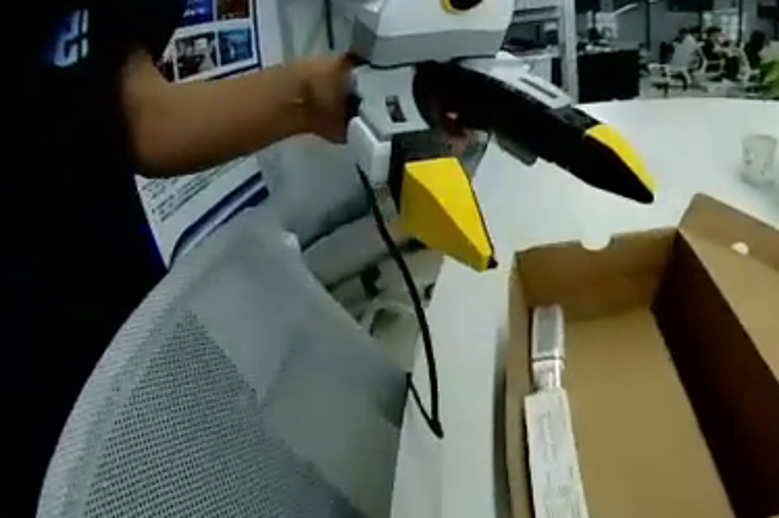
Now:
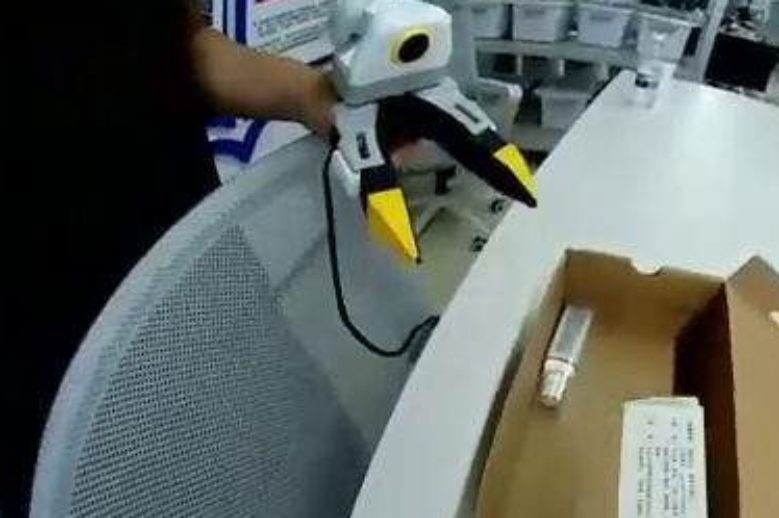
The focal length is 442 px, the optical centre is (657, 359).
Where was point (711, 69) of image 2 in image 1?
[583, 95]
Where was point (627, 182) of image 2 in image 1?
[546, 199]
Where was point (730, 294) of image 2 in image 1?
[687, 238]
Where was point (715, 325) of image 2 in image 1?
[687, 271]
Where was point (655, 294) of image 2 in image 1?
[614, 266]
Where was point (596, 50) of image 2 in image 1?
hidden
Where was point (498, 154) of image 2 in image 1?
moved
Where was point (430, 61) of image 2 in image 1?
moved
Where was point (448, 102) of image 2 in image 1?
moved
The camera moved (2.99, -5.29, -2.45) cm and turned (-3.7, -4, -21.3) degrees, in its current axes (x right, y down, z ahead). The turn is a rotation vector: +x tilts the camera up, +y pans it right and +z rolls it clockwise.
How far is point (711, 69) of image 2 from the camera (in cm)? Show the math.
In image 1: (583, 95)
Lens distortion: too large to triangulate
Depth by eye ~ 215.0 cm
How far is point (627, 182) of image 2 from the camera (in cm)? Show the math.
In image 1: (546, 199)
Lens distortion: too large to triangulate
Depth by eye ~ 69.8 cm
